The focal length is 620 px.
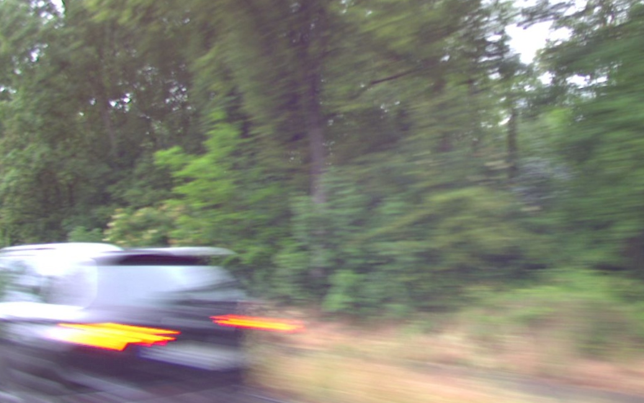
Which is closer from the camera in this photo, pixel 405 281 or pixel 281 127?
pixel 405 281

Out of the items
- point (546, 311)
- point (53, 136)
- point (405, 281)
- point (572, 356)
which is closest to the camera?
point (572, 356)

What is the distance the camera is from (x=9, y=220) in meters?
33.0

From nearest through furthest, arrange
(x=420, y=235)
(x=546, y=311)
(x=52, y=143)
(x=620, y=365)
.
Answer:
1. (x=620, y=365)
2. (x=546, y=311)
3. (x=420, y=235)
4. (x=52, y=143)

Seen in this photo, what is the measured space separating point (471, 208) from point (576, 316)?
4.54 meters

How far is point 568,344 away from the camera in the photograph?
30.5 feet

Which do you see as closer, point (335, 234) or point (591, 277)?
point (591, 277)

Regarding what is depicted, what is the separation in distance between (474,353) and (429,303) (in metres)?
3.65

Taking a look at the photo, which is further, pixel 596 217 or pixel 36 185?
pixel 36 185

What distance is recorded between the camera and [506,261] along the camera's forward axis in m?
15.5

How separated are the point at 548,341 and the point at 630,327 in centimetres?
141

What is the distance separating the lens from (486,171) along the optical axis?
50.9 feet

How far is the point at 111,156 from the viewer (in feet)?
113

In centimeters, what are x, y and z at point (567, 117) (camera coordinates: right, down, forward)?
(570, -191, 1405)

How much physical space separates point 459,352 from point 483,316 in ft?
8.04

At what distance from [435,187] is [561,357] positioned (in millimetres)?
6298

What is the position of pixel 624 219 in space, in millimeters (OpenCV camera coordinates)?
(6884, 387, 13509)

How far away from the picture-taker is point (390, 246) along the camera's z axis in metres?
12.7

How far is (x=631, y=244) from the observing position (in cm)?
1387

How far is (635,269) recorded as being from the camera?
538 inches

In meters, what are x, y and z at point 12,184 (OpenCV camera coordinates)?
(-13.81, -0.65, 29.48)

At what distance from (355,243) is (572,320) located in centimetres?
600

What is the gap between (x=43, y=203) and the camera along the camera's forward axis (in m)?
33.1
